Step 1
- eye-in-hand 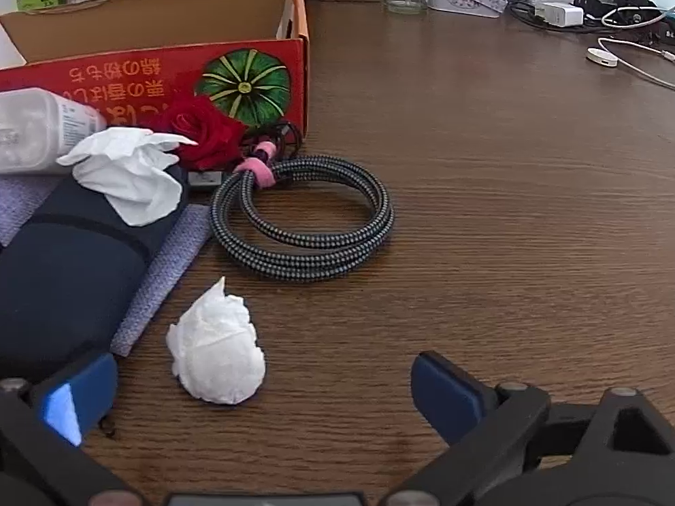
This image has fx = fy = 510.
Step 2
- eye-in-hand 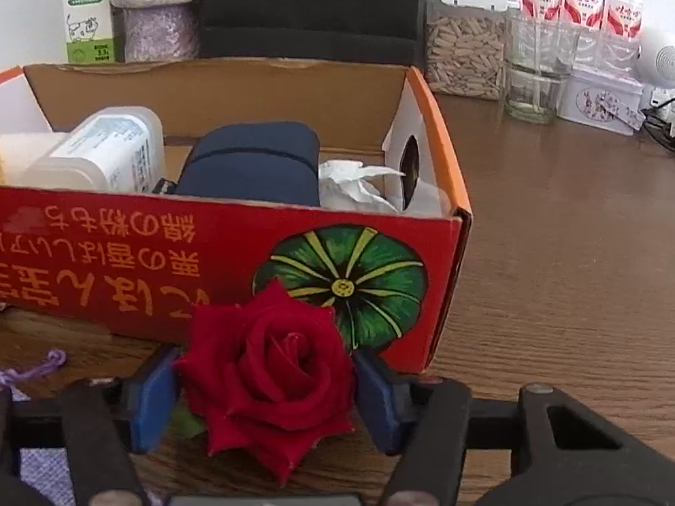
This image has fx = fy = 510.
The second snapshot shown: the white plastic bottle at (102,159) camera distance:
9 in.
